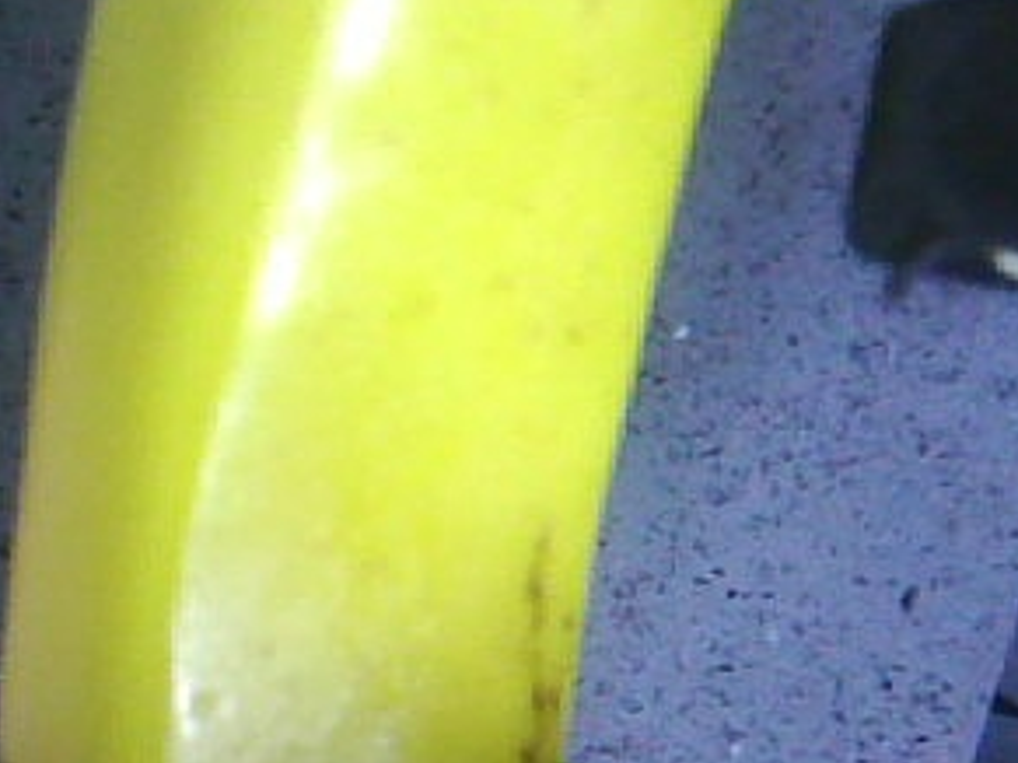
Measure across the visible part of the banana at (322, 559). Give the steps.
Real span ≈ 3.8 cm
Edges: (20, 522), (582, 592)
Span in pixels = √((582 − 20)² + (592 − 522)²) = 566 px
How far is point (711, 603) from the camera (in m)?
0.284
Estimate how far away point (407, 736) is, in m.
0.108
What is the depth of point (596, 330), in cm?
11.3
